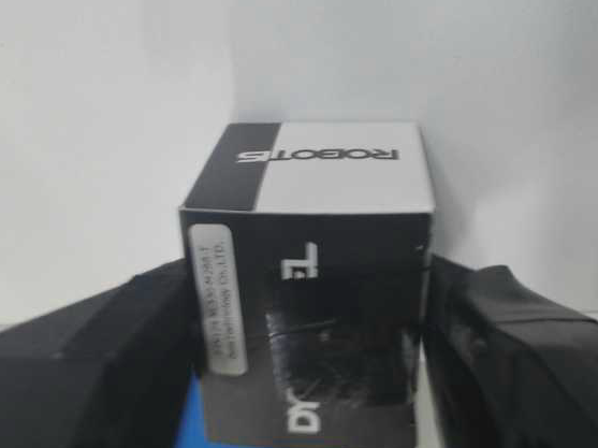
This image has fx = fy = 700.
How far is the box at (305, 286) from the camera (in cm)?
13.3
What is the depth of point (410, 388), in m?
0.14
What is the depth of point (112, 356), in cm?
9.4
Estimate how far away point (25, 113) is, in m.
0.18
